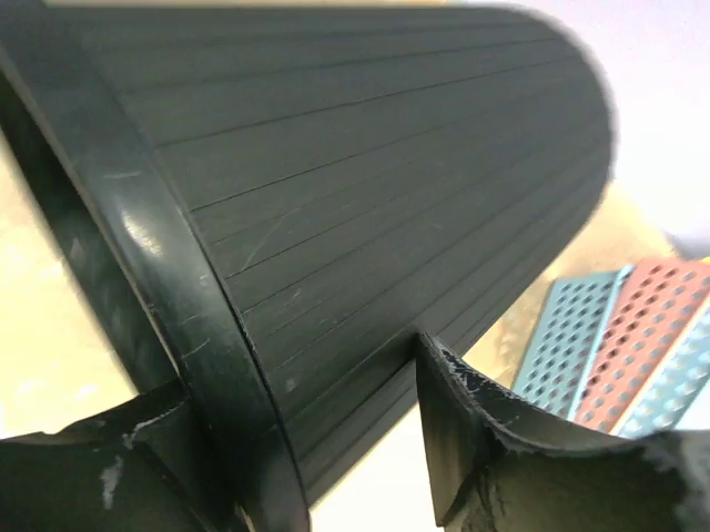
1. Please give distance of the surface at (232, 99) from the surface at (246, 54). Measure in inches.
0.6 in
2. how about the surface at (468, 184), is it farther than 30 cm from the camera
no
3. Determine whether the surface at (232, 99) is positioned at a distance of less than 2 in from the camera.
no
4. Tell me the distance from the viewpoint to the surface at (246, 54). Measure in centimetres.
10.4 cm
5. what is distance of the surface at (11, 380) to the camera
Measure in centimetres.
25.9 cm
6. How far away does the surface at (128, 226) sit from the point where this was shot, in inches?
2.8 in
